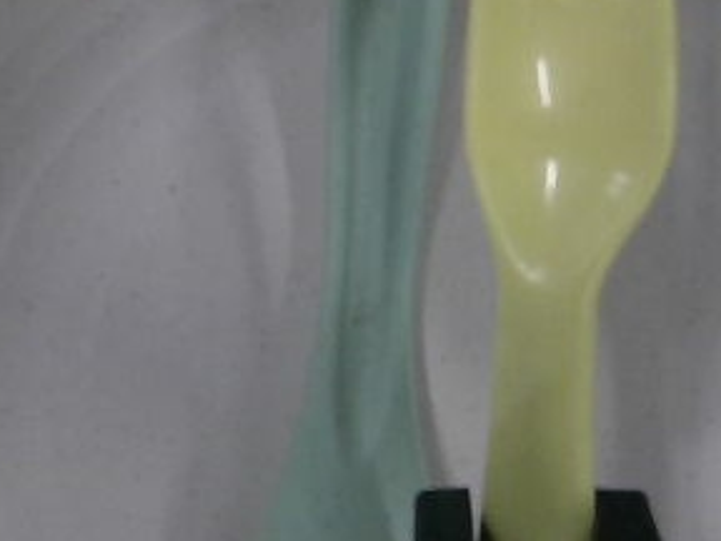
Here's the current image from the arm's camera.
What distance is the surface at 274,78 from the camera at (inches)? 7.2 inches
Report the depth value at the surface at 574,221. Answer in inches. 6.3 inches
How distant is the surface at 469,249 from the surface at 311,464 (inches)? 1.8 inches
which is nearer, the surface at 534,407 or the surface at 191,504 the surface at 534,407
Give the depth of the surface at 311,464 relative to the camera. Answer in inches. 7.8 inches
